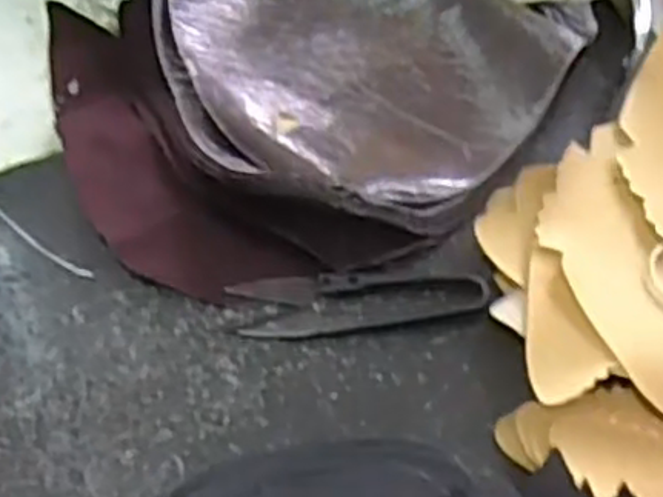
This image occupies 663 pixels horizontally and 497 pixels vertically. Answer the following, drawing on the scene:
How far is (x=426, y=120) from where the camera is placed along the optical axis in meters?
0.421

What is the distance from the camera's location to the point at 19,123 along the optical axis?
454 mm

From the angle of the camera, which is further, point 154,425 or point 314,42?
point 314,42

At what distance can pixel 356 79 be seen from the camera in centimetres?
43.6

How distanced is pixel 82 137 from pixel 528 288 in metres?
0.199

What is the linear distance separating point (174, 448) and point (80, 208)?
110 mm

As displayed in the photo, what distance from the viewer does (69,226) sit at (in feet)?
1.331

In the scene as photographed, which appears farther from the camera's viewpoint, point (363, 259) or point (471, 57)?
point (471, 57)

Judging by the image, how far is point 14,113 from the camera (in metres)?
0.456

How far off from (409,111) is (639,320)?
130 mm

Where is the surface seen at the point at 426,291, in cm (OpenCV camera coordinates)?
(3.8, 1.7, 39.7)

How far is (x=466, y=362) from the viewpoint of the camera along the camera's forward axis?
0.383 meters

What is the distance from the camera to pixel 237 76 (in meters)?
0.432

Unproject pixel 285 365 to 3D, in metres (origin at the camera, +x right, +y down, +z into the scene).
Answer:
(-0.018, 0.045, 0.380)

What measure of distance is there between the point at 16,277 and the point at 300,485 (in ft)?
0.552

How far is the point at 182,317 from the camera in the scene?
38.8cm

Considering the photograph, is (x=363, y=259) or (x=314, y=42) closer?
(x=363, y=259)

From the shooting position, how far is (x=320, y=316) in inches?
15.38

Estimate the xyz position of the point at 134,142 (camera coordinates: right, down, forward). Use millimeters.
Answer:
(-83, -44, 425)

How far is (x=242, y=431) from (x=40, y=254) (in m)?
0.110

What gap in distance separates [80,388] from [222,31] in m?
0.174
